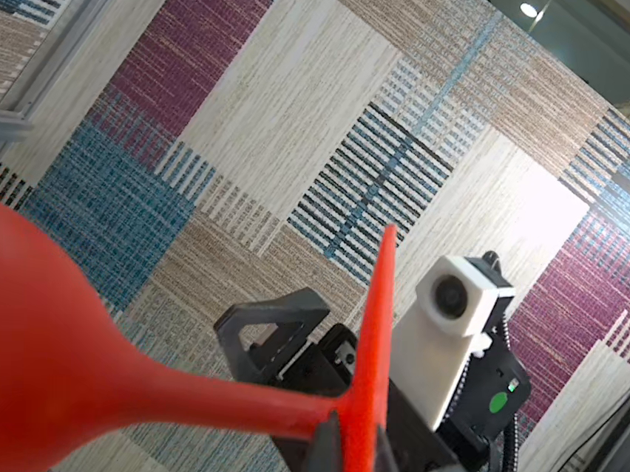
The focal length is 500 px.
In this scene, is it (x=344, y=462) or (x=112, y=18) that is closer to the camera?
(x=344, y=462)

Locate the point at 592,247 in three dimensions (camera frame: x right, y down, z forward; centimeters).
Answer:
(42.8, 1.4, 74.2)

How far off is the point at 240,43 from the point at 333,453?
72.5cm

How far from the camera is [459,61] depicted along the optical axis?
2.313 feet

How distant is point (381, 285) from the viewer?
5.09 inches

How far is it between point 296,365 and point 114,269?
565 mm

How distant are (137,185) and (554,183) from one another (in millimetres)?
635

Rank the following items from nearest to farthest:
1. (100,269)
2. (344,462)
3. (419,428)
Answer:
(344,462) < (419,428) < (100,269)

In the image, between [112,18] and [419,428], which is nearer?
[419,428]

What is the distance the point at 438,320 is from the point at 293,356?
9.1 centimetres

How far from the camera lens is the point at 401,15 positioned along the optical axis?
70.3 centimetres

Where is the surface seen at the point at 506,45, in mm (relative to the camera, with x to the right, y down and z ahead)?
(287, -267, 695)

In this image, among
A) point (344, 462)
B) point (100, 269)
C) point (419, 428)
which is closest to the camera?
point (344, 462)

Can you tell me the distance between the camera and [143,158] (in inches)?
30.39

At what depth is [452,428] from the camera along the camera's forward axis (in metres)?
0.347

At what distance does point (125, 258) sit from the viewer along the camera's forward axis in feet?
2.621

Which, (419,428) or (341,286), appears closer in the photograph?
(419,428)

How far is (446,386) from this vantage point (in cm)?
28.5

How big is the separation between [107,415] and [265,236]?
2.216 feet

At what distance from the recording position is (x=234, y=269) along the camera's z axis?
787 mm

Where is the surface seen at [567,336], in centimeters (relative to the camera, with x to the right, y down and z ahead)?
(39.4, 14.3, 77.0)

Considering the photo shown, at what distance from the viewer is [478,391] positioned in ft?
1.111

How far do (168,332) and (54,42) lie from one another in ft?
1.444
